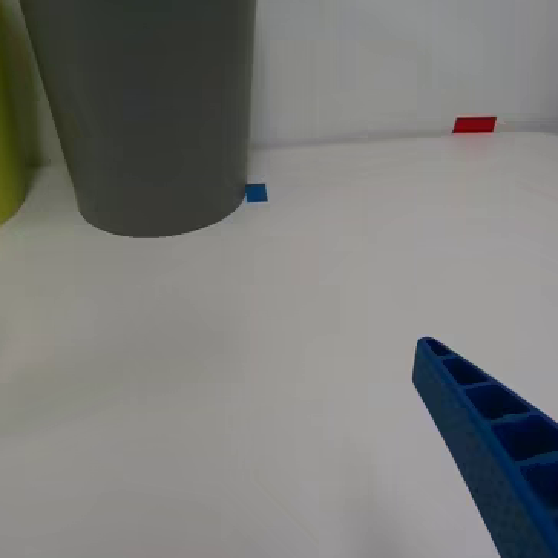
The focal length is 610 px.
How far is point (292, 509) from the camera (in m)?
0.271
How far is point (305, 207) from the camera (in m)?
0.534
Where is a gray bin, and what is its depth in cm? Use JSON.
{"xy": [146, 72], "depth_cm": 43.1}
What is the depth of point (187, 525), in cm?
26.9
